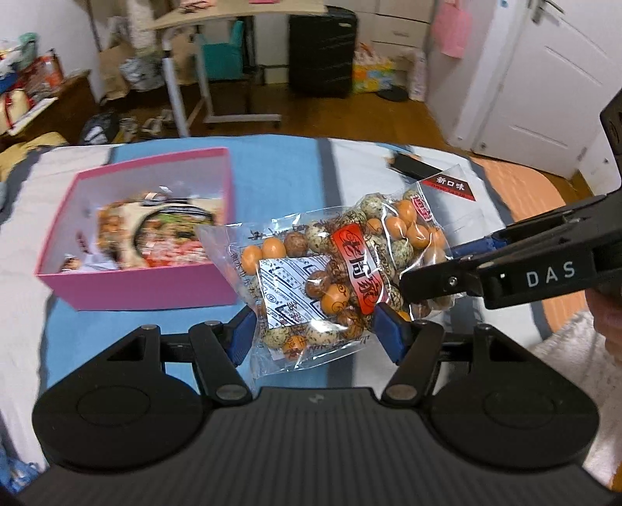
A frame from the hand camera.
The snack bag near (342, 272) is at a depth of 0.18 metres.
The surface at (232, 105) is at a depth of 1.42 metres.
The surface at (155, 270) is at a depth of 0.28 metres.
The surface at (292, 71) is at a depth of 1.40 metres.
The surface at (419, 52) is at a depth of 1.41 metres.
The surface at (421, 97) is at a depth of 1.62 metres.
